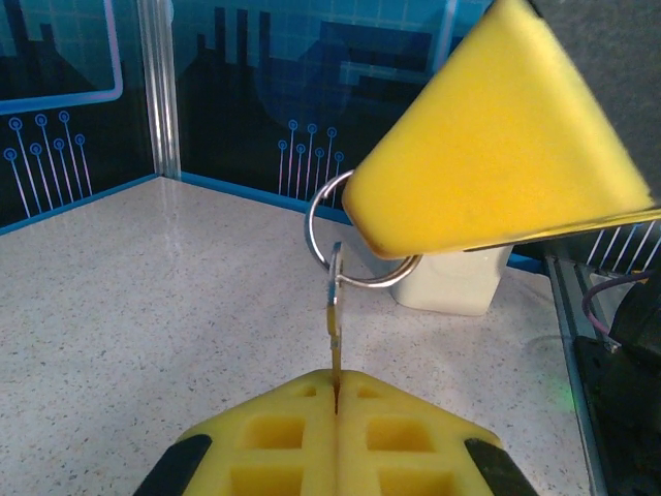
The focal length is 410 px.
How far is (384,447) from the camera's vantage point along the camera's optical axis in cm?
7.3

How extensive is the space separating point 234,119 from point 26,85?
320 mm

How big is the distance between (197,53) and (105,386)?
2.012 ft

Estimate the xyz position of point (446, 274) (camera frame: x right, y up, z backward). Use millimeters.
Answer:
(134, -30, -454)

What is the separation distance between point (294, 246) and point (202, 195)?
243mm

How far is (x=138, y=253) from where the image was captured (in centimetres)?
54.1

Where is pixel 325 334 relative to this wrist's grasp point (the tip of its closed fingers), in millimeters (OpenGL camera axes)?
(-3, -58, -340)

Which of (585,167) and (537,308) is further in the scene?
(537,308)

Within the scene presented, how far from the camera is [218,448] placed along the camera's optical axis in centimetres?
6.1

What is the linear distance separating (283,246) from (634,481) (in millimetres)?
454

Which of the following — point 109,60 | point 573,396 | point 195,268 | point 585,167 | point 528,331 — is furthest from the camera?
point 109,60

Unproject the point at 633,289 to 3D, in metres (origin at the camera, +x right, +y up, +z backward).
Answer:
(0.236, -0.032, -0.309)

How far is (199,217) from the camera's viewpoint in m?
0.66

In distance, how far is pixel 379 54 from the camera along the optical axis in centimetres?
62.1

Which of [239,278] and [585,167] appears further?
[239,278]

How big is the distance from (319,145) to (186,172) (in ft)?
1.05

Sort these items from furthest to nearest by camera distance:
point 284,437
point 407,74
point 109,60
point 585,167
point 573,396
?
1. point 109,60
2. point 407,74
3. point 573,396
4. point 284,437
5. point 585,167

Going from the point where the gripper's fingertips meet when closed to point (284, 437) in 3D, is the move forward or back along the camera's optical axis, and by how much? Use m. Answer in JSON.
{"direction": "back", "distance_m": 0.020}

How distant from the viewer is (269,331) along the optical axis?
1.402ft

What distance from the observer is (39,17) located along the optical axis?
0.57 meters

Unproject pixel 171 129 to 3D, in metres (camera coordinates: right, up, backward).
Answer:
(-0.310, 0.236, -0.805)

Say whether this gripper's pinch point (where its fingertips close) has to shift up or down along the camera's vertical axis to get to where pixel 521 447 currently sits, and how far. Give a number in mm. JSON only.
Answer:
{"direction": "down", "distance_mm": 130}

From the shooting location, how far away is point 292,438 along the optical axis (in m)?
0.07

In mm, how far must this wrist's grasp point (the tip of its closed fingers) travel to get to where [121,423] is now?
294

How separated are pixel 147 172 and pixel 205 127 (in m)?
0.15

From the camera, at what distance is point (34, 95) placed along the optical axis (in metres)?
0.59

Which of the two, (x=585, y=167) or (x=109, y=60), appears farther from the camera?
(x=109, y=60)
